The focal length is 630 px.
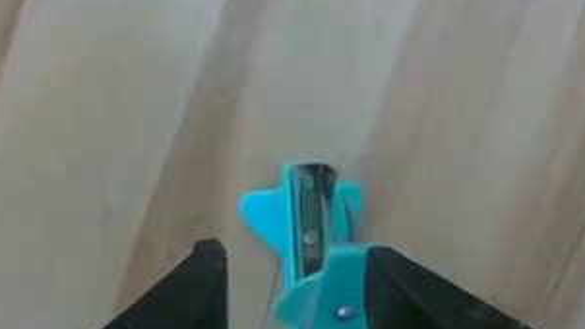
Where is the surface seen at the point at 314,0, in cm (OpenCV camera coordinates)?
(0.5, -4.1, 15.6)

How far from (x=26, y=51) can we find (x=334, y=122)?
77 mm

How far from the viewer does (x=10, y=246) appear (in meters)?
0.14

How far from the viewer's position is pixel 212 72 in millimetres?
152

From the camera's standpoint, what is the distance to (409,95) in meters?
0.17

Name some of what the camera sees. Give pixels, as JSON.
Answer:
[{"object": "small light-blue staple remover", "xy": [310, 273]}]

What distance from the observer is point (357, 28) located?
0.16 meters

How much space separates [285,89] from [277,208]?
2.9 cm

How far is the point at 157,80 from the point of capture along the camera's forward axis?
149mm

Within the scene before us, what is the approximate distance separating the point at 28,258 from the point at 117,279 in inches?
0.86

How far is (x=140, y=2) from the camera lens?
0.15 metres

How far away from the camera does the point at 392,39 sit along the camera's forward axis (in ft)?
0.53

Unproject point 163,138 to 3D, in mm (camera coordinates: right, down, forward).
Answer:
(-32, -6, 151)

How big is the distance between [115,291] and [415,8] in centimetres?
10.4

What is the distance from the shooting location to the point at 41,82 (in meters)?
0.14
